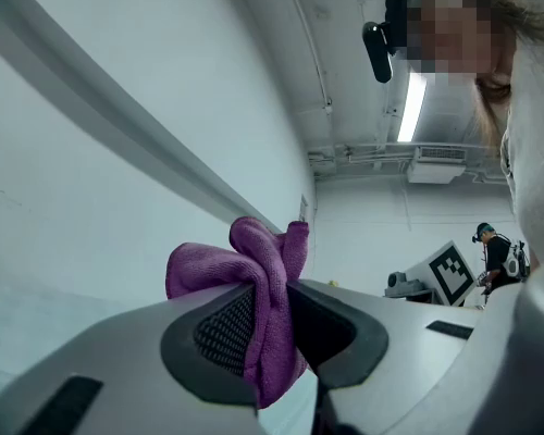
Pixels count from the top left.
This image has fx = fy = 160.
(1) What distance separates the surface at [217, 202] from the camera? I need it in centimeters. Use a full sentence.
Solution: Measured from the camera, the surface at [217, 202] is 101.3 centimeters away.
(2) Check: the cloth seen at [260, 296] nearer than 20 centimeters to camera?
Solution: Yes.
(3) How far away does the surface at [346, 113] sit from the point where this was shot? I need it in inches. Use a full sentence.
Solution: The surface at [346, 113] has a depth from the camera of 76.8 inches.
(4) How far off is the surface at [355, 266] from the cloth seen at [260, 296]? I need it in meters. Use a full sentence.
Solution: Taking depth into account, the cloth seen at [260, 296] and the surface at [355, 266] are 2.815 meters apart.
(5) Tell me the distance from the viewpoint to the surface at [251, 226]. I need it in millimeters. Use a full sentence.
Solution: The surface at [251, 226] has a depth from the camera of 124 millimeters.
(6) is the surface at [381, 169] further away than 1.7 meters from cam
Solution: Yes.
